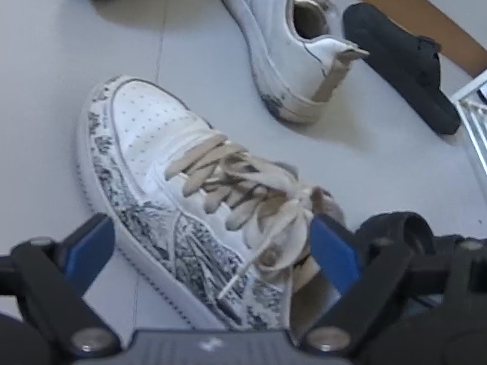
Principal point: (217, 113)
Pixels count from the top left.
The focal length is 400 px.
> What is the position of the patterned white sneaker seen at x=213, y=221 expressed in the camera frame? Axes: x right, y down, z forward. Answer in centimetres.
0.3, 5.9, 23.8
